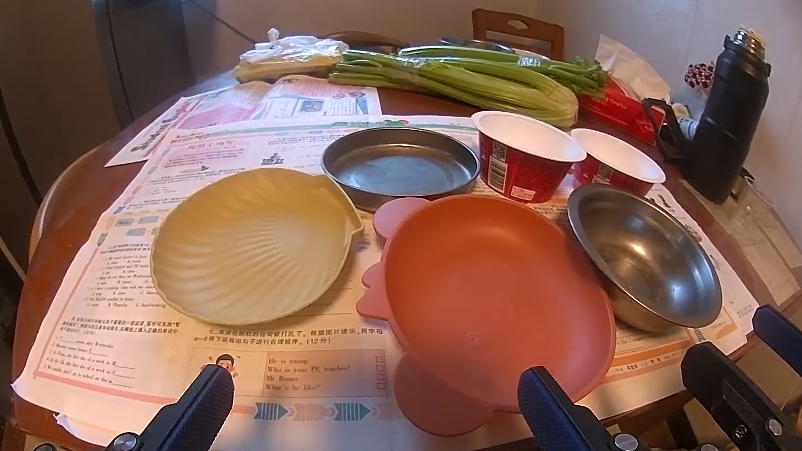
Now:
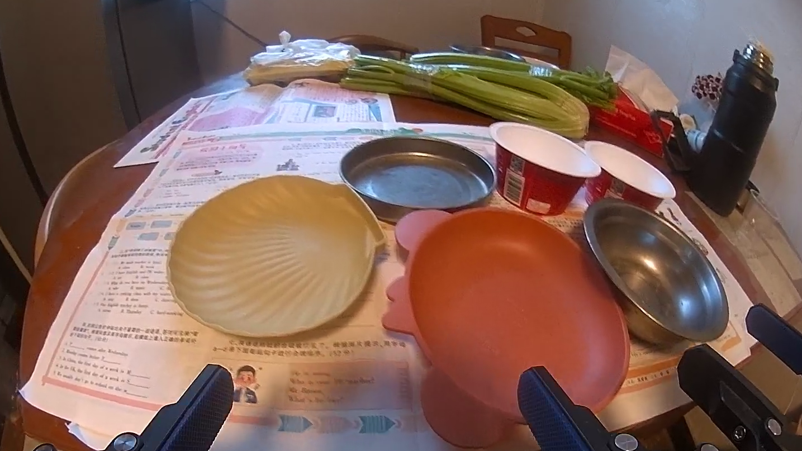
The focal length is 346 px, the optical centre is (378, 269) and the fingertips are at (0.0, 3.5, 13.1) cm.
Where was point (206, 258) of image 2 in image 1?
[190, 251]
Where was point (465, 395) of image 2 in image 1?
[439, 381]
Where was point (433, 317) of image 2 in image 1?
[410, 305]
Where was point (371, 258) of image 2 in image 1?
[348, 246]
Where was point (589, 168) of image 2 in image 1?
[574, 154]
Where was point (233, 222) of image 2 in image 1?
[217, 215]
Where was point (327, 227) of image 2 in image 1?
[308, 217]
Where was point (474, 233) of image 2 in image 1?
[454, 220]
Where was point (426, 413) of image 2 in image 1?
[399, 400]
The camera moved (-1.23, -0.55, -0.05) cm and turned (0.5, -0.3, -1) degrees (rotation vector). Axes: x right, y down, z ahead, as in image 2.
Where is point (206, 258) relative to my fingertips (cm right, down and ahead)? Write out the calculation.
Match in image 1: (190, 251)
Lens distortion: too large to triangulate
Depth ≈ 21.8 cm
Right of the camera ≈ -11.9 cm
Down from the camera ≈ -0.8 cm
Offset = (right, down, depth) − fingertips = (-11.9, -0.8, 21.8) − (0.0, 3.5, 13.1) = (-11.9, -4.3, 8.7) cm
Would the fingertips close on that exact spot? no
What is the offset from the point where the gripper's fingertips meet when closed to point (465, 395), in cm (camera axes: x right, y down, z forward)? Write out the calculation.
Match in image 1: (439, 381)
Lens distortion: too large to triangulate
Depth ≈ 14.3 cm
Right of the camera ≈ 3.8 cm
Down from the camera ≈ 5.6 cm
Offset = (right, down, depth) − fingertips = (3.8, 5.6, 14.3) − (0.0, 3.5, 13.1) = (3.8, 2.1, 1.2) cm
Would the fingertips close on that exact spot? no
